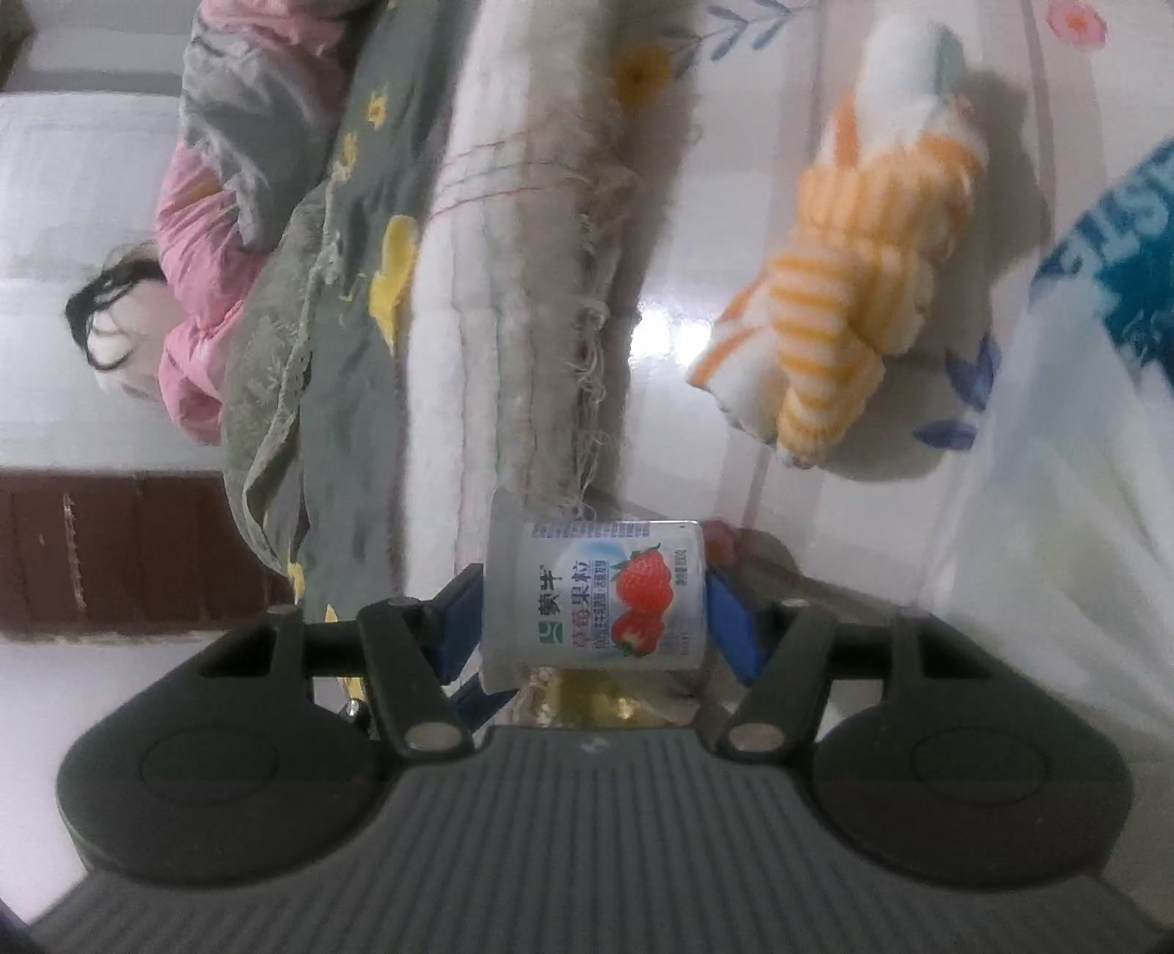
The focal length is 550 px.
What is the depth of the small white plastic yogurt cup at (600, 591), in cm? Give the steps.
Real size ≈ 5.0 cm
Opposite edges: (483, 591), (704, 591)
Size in the image = 704 − 483 = 221 px
Depth = focal length × real size ÷ size in the image = 550 × 5.0 ÷ 221 = 12.4 cm
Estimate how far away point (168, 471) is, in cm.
203.5
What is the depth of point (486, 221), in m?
0.192
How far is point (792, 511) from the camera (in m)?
0.165
